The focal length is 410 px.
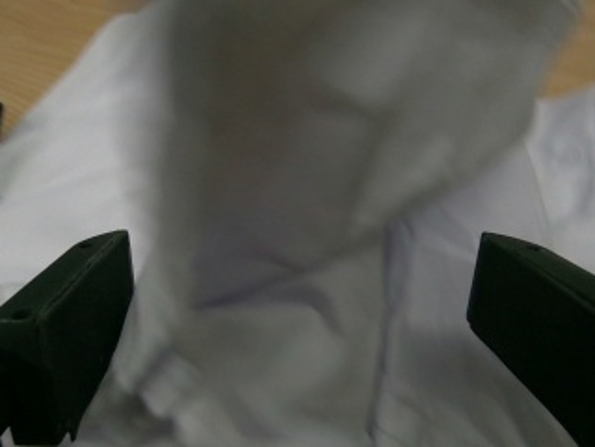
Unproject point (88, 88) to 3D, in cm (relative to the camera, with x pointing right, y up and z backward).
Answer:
(-14.4, 9.3, -26.7)

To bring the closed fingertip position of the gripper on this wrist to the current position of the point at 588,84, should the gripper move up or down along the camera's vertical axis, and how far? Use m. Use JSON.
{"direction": "up", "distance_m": 0.082}

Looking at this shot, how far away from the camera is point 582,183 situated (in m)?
0.188

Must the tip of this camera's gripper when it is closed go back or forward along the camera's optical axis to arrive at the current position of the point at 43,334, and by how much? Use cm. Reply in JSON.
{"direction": "back", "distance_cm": 5.5}

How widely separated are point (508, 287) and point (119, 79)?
0.895 feet

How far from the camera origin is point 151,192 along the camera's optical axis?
0.647ft

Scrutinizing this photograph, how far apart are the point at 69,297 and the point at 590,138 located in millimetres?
232

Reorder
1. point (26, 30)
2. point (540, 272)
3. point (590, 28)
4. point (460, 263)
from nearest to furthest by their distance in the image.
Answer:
1. point (540, 272)
2. point (460, 263)
3. point (590, 28)
4. point (26, 30)

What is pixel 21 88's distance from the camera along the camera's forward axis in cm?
28.0

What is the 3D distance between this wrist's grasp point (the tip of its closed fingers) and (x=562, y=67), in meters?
0.221

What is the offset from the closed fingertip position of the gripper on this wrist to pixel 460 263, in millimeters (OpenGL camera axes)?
(64, -9, -53)

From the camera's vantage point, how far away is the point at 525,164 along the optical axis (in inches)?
7.64

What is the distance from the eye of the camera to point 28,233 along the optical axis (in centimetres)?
18.8

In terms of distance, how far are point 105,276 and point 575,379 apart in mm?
86

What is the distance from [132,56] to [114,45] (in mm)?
27

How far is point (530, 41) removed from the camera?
22.9cm

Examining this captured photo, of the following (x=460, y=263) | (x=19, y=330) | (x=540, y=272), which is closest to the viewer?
(x=19, y=330)

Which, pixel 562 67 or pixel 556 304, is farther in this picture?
pixel 562 67

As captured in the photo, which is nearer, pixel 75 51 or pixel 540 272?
pixel 540 272

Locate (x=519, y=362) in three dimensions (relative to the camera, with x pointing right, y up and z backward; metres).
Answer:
(0.043, -0.027, -0.081)

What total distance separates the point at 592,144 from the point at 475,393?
0.148m

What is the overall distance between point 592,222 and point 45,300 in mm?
198

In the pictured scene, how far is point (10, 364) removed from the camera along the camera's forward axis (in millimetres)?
58

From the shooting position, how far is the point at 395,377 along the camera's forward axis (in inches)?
4.94

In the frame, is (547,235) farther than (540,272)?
Yes

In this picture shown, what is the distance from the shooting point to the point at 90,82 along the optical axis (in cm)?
27.0

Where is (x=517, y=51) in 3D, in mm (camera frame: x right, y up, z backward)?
(117, 92, -225)
